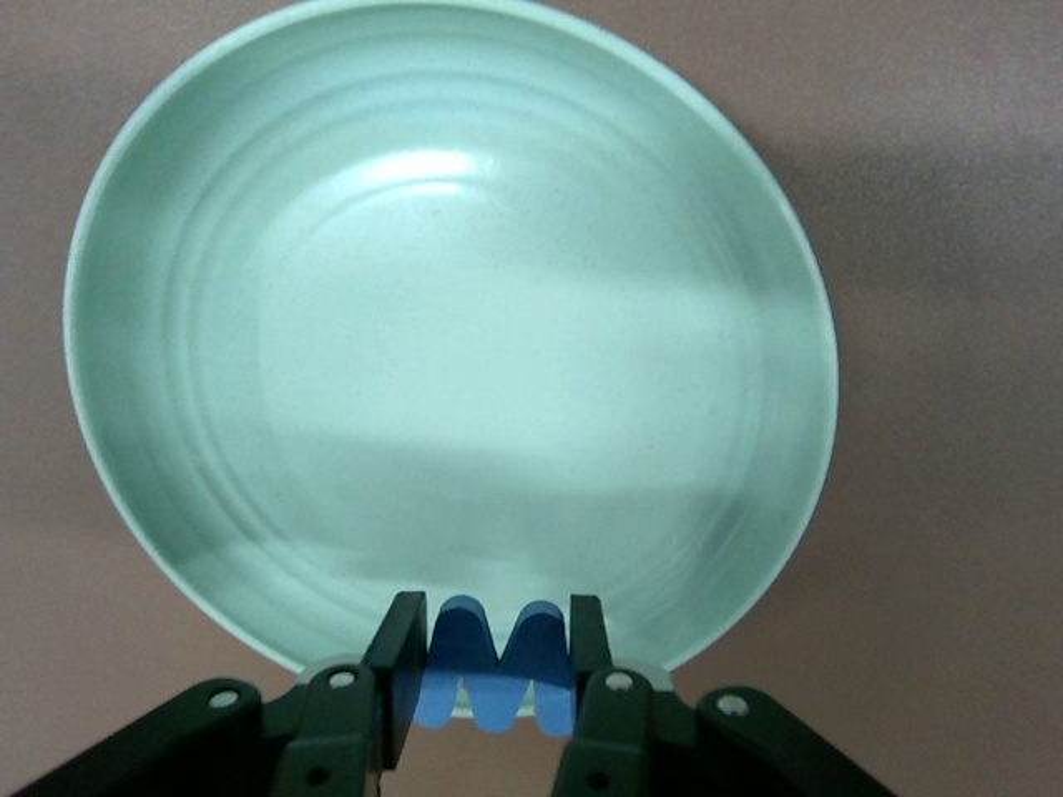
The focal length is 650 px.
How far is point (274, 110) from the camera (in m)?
0.15
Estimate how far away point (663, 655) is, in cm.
18.9
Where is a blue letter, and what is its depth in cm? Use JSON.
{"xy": [487, 673], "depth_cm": 13.8}
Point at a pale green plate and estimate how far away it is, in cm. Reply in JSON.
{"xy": [449, 331], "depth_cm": 18.1}
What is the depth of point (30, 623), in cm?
24.5
